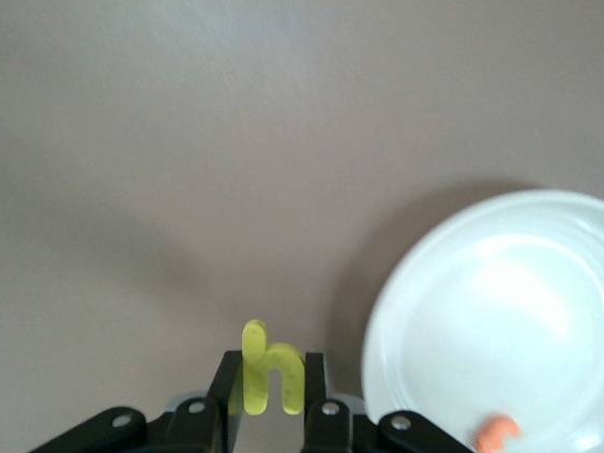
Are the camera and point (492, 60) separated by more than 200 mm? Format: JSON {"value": true}
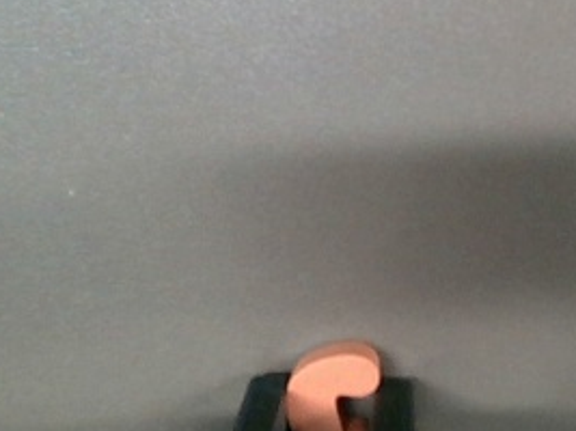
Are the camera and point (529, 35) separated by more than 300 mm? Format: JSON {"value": false}
